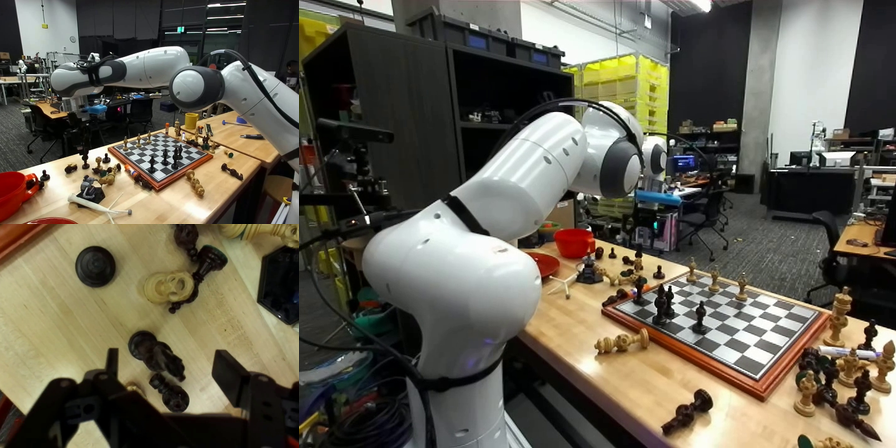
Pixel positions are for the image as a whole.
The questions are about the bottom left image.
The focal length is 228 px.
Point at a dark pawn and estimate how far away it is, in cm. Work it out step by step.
Position in the image: (95, 266)
Edges: (93, 245), (97, 287)
Size in pixels = sqrt((97 - 93)^2 + (287 - 245)^2) = 42 px
Actual size: about 3.6 cm
Depth = focal length * actual size / size in pixels = 228 * 3.6 / 42 = 19.5 cm
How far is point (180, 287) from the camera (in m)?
0.18
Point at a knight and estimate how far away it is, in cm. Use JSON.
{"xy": [160, 356], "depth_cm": 15.5}
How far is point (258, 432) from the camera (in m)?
0.07
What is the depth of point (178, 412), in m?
0.23
